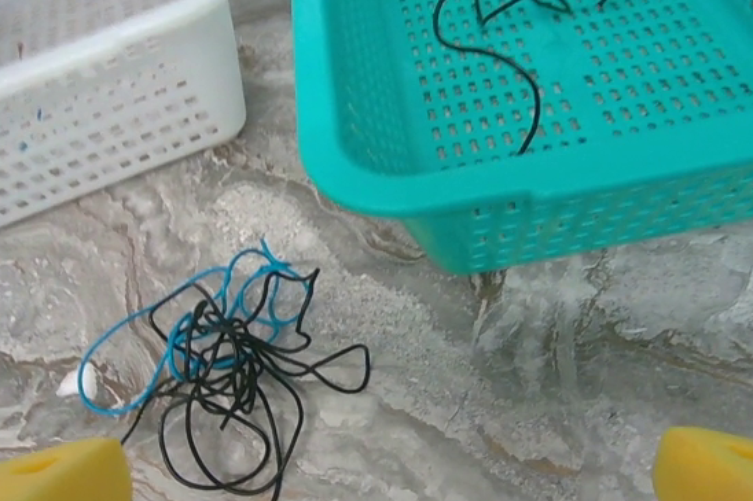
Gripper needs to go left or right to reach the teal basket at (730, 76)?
That's right.
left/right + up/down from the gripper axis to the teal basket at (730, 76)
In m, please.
It's 0.184 m right and 0.038 m up.
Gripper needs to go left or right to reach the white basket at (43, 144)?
That's left.
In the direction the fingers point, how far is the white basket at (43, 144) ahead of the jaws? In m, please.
Close to 0.193 m.
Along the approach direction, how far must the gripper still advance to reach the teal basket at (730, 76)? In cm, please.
22.7 cm forward.
